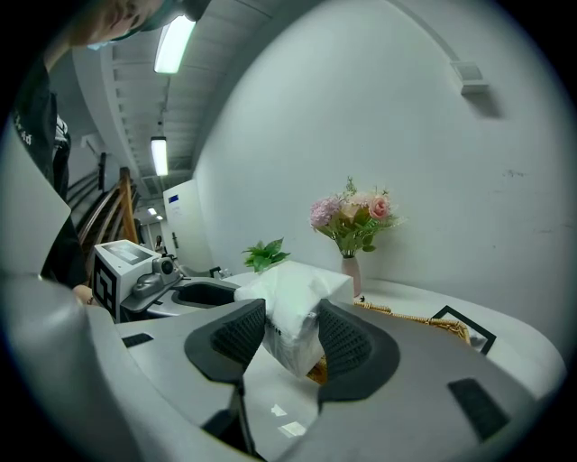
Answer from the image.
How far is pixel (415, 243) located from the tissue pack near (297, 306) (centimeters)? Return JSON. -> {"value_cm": 43.5}
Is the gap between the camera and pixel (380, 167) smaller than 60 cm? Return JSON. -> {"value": true}
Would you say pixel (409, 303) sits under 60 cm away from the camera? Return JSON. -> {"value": true}
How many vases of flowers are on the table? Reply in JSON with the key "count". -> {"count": 1}
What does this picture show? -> It's a fisheye view of a gripper holding a white packet at a white table with a vase of pink flowers, a green plant and another gripper-like device, while a person stands at the left.
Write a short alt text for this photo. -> A gripper with black fingertips holds a soft white item above a white table, with a vase of flowers behind it.
